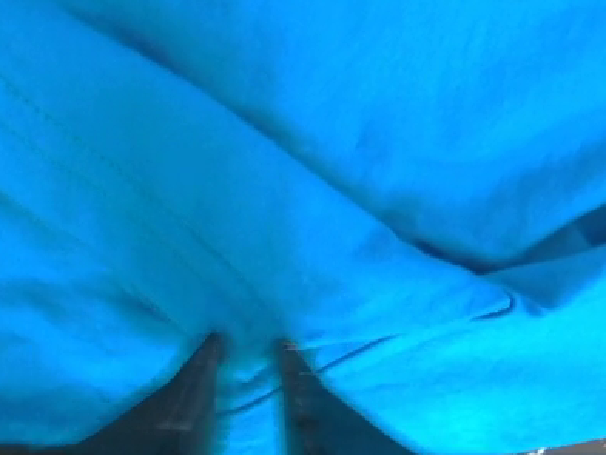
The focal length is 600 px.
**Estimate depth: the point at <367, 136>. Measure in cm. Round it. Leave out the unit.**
15

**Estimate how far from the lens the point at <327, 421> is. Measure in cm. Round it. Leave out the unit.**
9

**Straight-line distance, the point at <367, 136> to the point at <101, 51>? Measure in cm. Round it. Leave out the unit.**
6

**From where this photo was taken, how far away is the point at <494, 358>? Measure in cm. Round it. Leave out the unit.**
19

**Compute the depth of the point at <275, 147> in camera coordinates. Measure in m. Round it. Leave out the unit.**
0.14

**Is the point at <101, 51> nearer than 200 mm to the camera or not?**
Yes

